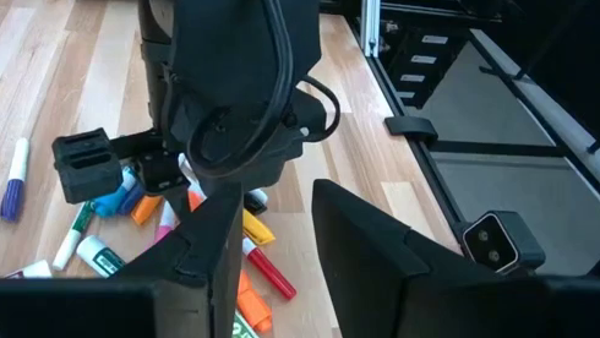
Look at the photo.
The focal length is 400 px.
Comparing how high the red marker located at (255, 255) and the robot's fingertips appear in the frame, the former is lower.
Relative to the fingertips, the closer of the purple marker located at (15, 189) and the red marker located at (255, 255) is the red marker.
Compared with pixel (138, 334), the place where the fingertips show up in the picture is higher.
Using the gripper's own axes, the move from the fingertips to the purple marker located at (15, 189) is 20.0 cm left, 10.0 cm down and 19.1 cm forward.
